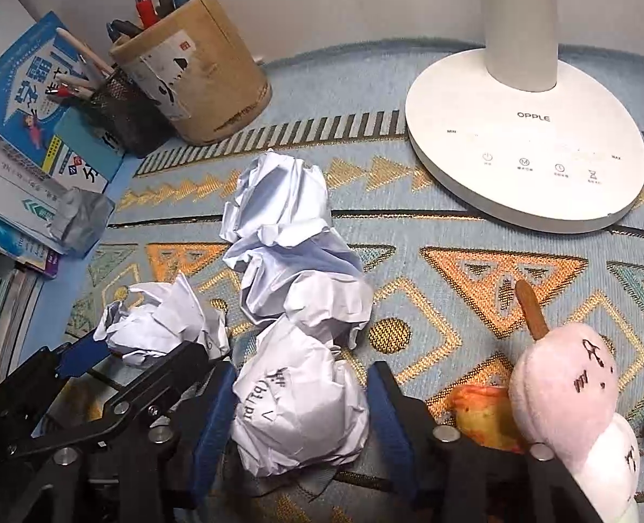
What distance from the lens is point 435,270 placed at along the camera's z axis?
15.2 centimetres

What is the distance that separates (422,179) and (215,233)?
13.6 centimetres

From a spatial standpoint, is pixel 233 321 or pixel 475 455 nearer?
pixel 475 455

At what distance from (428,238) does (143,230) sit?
22.1 centimetres

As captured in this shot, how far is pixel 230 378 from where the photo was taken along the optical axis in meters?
0.106

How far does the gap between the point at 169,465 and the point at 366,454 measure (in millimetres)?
89

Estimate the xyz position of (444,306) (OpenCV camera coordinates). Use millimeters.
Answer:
(56, 20, 143)

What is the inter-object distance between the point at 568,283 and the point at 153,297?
199 millimetres

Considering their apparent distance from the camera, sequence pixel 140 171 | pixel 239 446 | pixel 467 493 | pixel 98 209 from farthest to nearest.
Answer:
pixel 140 171 → pixel 98 209 → pixel 239 446 → pixel 467 493

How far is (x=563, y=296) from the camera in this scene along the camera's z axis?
0.404 feet

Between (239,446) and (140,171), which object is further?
(140,171)

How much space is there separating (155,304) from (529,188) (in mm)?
189

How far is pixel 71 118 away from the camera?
26.2 cm

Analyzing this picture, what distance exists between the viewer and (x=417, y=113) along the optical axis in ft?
0.587

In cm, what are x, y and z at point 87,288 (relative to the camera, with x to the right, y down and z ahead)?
(-21.2, 2.1, 24.8)

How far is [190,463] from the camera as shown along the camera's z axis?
6.3cm

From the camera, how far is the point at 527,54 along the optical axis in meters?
0.142

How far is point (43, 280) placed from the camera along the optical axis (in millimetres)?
296

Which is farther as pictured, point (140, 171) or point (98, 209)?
point (140, 171)

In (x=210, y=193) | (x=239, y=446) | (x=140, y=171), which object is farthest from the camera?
(x=140, y=171)

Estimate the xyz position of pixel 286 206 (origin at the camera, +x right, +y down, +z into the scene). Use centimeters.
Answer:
(-1.6, -2.6, 15.3)

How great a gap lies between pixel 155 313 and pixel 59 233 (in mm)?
201

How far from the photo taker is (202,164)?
0.260 m
